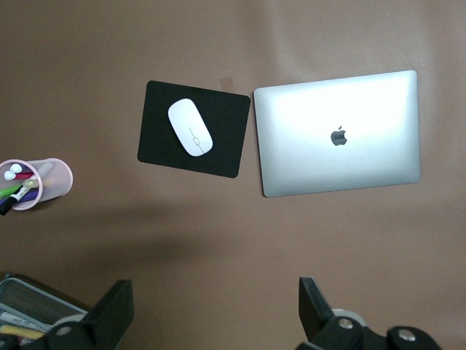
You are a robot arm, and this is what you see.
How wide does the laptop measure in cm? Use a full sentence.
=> The laptop measures 20.9cm across.
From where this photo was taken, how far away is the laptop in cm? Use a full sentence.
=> The laptop has a depth from the camera of 53.7cm.
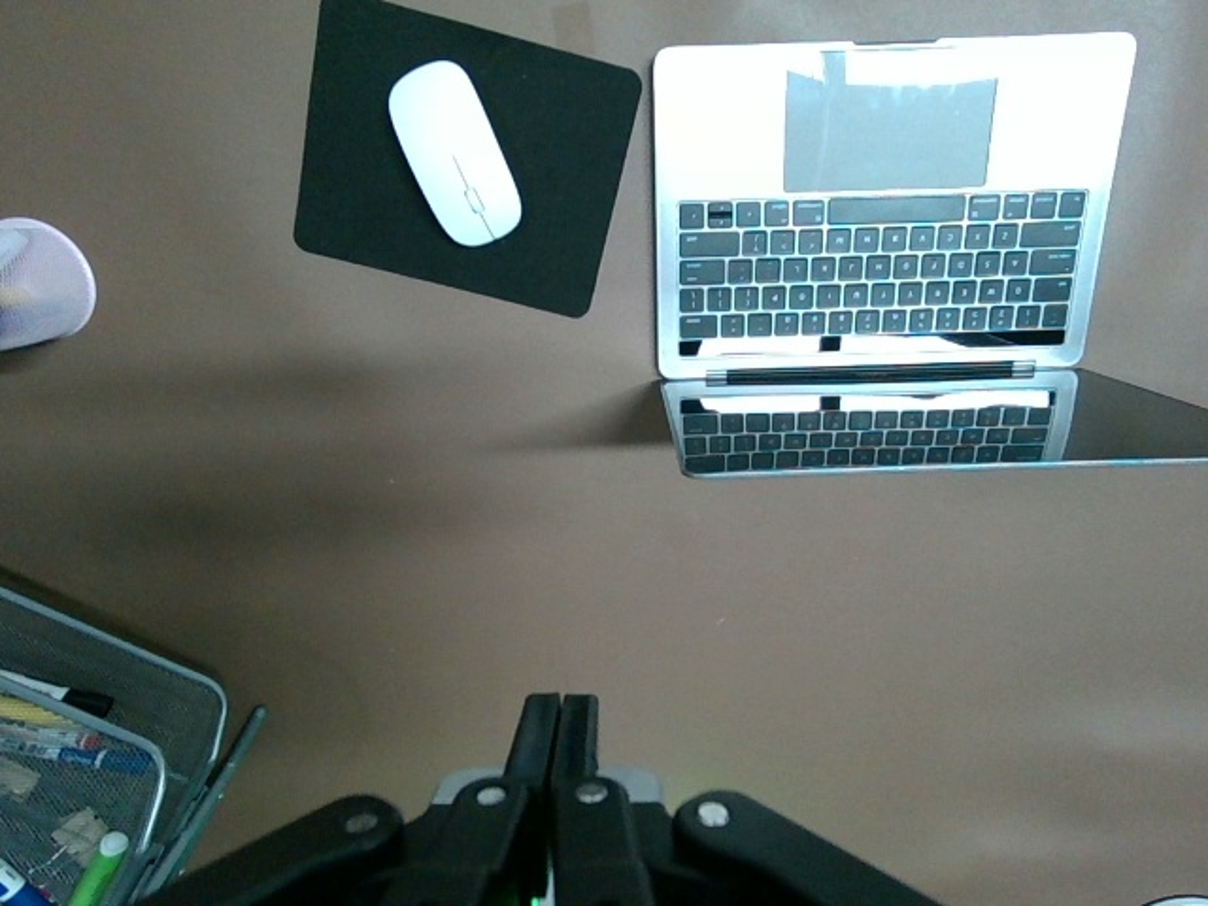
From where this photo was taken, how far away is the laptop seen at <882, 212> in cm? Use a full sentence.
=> The laptop seen at <882, 212> has a depth from the camera of 48.4cm.
